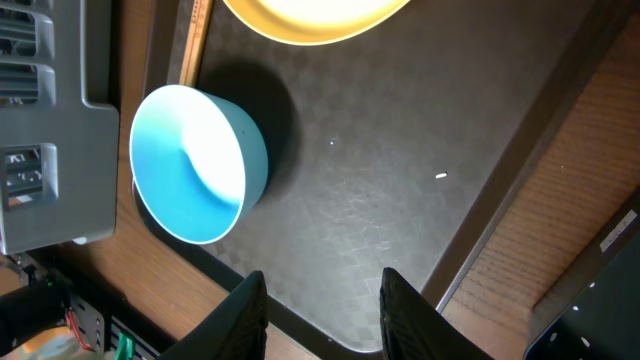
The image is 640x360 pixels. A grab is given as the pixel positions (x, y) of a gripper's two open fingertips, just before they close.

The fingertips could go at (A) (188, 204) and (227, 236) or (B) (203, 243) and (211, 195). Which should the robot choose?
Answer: B

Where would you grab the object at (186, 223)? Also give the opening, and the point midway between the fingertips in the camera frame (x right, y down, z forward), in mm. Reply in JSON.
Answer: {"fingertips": [[215, 54], [222, 132]], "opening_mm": 58, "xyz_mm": [-75, -64, 247]}

